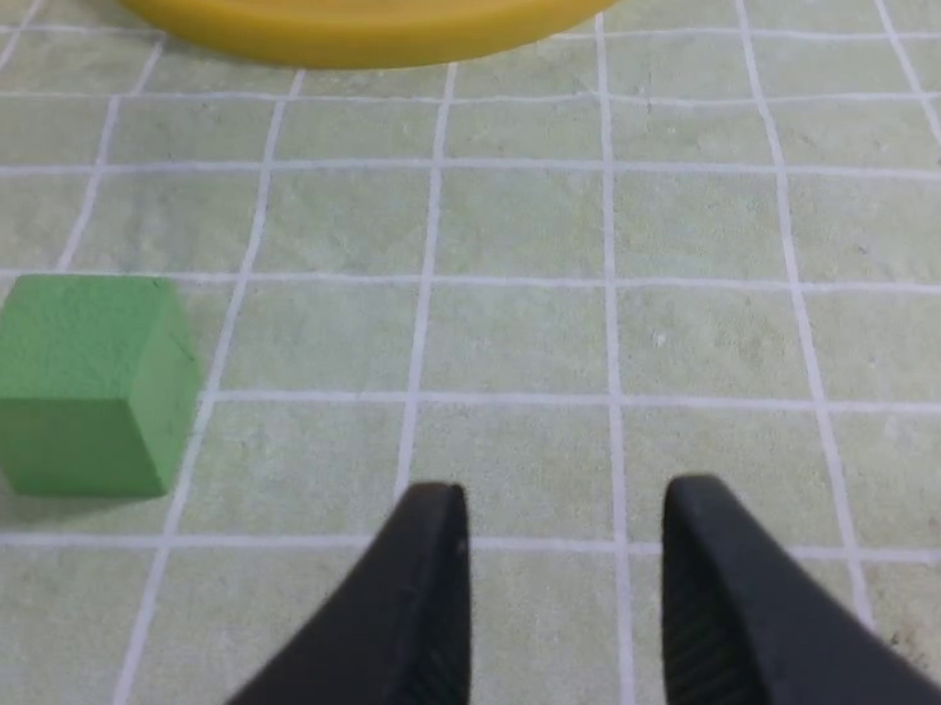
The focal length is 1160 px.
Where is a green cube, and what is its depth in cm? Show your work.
Pixel: (85, 381)
Edge pixels: (80, 494), (84, 276)
Apparent size = √((84 − 80)² + (494 − 276)²) = 218 px
Actual size ≈ 4.7 cm
Distance from the camera = focal length × actual size ÷ apparent size = 1160 × 4.7 ÷ 218 = 25.0 cm
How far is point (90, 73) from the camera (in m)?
0.369
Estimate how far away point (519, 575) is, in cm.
23.8
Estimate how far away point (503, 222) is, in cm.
31.6
